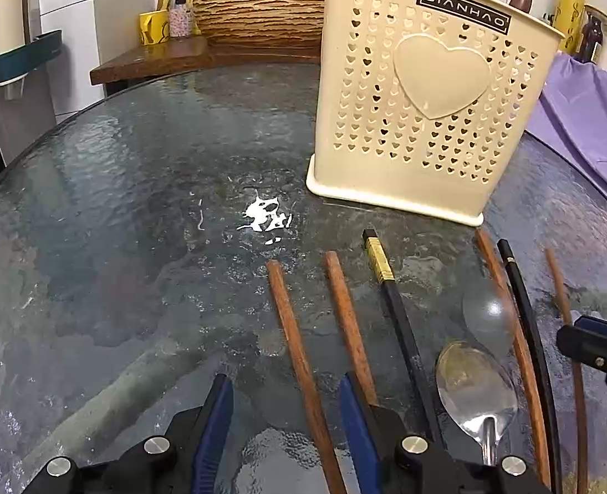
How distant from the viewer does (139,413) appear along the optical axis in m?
0.114

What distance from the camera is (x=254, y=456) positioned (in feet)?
0.355

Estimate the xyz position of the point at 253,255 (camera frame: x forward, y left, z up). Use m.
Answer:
(0.186, 0.028, -0.004)

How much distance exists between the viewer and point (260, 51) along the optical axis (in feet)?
2.057

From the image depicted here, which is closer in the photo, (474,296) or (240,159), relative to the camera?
(474,296)

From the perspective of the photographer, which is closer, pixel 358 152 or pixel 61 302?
pixel 61 302

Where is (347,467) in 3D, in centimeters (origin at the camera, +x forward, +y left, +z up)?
(10.8, -1.8, -8.2)

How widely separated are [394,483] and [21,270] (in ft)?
0.743

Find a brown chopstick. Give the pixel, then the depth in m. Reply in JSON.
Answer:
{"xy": [289, 326], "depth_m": 0.152}

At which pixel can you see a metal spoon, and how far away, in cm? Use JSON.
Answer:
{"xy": [474, 387], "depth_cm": 12.4}

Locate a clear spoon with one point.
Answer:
[485, 309]

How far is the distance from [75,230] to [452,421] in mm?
243

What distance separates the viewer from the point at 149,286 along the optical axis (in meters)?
0.162

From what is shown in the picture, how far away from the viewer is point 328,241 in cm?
20.0

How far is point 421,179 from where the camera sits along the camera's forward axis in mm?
214

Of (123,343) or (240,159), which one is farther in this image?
(240,159)

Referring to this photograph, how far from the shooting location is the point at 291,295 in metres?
0.168

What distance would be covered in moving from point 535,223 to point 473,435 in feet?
0.746

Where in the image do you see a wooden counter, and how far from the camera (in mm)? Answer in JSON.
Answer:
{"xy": [178, 54], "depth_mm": 630}

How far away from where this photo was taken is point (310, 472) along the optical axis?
10.5cm

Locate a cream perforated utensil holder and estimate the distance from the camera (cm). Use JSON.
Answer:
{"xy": [427, 104], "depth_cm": 17.6}

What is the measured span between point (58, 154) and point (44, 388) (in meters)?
0.261

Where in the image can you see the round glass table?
(95, 253)
